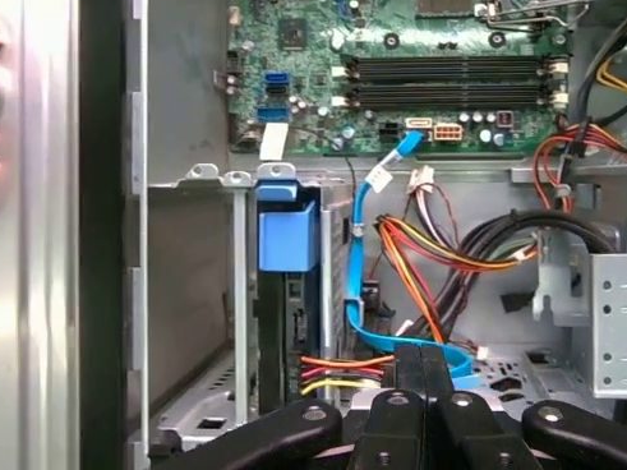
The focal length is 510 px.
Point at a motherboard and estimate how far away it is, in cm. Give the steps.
Pixel: (404, 3)
Edge pixels: (230, 7), (574, 7)
Size in the image = 574 - 230 = 344 px
Physical size: about 24.2 cm
Distance = focal length * physical size / size in the image = 510 * 24.2 / 344 = 35.9 cm
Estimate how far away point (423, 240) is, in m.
0.298
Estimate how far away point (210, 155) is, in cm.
34.3
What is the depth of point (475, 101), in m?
0.351
